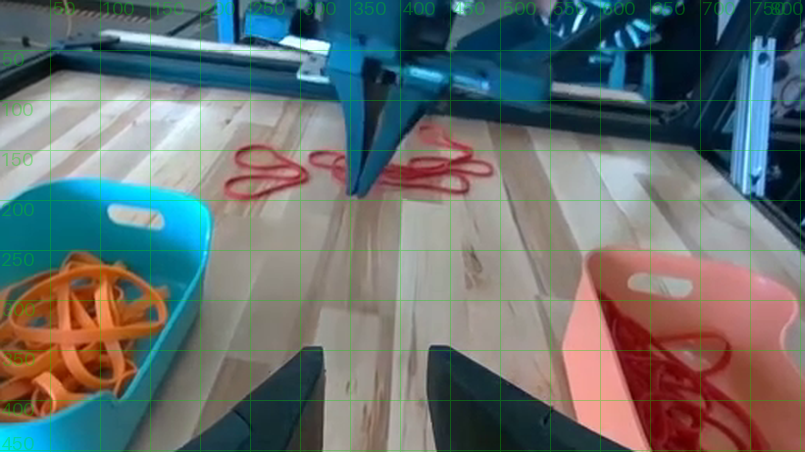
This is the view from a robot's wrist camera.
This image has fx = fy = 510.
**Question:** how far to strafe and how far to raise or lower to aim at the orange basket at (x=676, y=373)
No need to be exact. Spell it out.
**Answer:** right seventeen centimetres and down eight centimetres

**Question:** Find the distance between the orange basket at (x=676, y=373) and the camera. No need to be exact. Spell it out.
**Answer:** twenty-six centimetres

